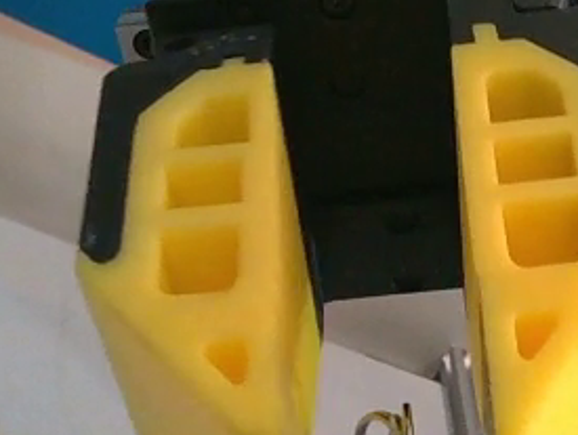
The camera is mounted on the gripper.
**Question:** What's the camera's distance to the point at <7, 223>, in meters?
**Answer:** roughly 0.670 meters

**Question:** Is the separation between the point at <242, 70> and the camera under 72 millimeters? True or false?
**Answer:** false

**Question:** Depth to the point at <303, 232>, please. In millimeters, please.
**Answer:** roughly 162 millimeters

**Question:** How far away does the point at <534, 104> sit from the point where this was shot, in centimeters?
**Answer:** roughly 12.0 centimeters

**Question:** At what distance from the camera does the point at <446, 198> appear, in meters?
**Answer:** roughly 0.160 meters

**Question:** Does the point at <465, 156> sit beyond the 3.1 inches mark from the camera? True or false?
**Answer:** true

